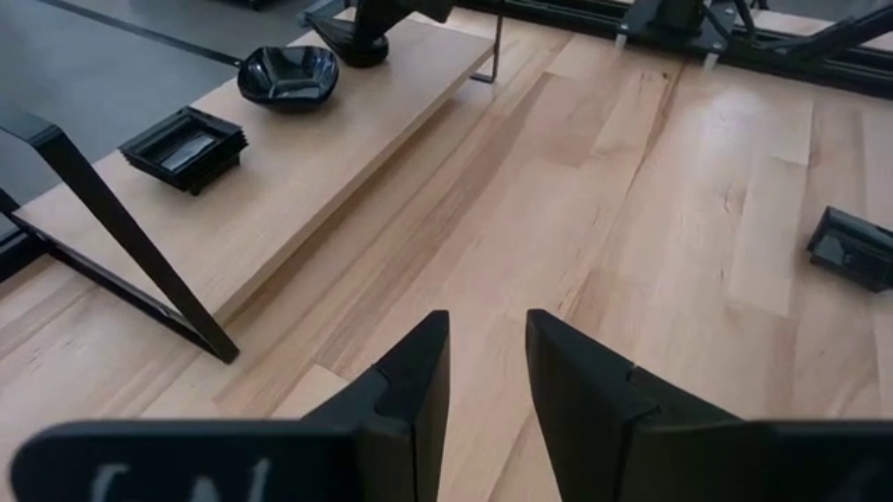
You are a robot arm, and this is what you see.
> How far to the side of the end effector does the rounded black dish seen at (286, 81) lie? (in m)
0.152 meters to the left, roughly.
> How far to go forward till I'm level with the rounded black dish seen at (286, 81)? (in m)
0.317 meters.
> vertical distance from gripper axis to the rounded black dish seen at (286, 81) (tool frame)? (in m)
That's 0.064 meters up, gripper frame.
